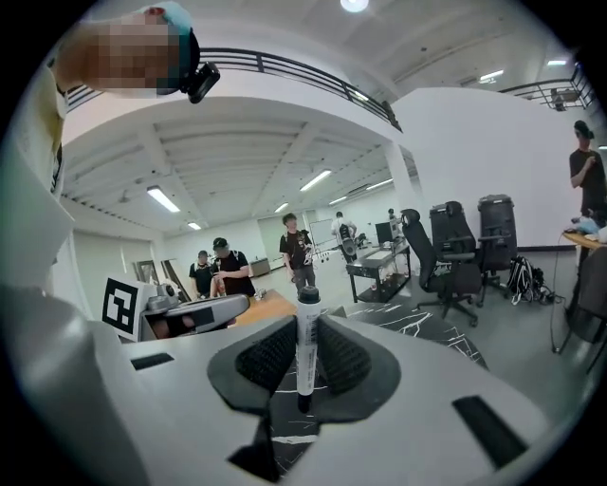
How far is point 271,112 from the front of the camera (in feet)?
3.966

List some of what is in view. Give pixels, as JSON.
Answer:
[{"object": "marker", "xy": [305, 343]}]

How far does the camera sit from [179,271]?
427.8cm

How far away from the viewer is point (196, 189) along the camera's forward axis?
101.05 inches

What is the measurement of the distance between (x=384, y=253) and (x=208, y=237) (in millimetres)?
5669

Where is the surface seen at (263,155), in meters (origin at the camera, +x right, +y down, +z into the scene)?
(-0.780, -1.599, 2.268)

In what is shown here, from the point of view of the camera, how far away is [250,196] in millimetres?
4158

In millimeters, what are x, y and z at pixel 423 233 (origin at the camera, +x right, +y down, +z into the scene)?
(1231, -111, 1269)

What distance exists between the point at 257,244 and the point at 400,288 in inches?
199.50

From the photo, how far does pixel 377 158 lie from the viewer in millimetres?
3393

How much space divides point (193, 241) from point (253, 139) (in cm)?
467.1

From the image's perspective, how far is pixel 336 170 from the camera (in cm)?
380.4

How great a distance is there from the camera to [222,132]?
140.8 centimetres

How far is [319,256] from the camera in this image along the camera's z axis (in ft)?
15.018

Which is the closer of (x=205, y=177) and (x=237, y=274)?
(x=237, y=274)

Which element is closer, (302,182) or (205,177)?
(205,177)

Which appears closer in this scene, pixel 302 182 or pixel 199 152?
pixel 199 152

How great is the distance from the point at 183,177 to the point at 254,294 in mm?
2425
